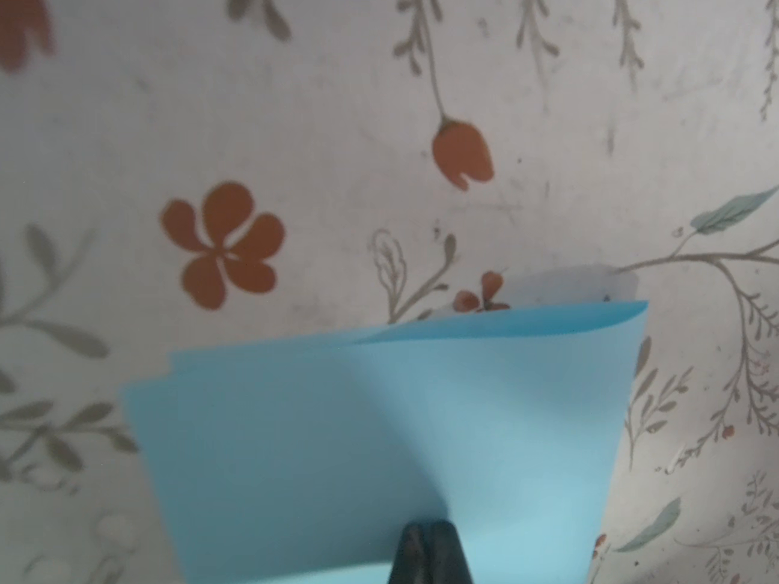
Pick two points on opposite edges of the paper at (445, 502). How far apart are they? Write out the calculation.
Actual size ≈ 10.5 cm
Edges: (167, 531), (609, 486)
Apparent size = √((609 - 167)² + (531 - 486)²) = 444 px
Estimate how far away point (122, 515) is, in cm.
6.8
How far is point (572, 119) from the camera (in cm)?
7.1
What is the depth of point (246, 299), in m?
0.063
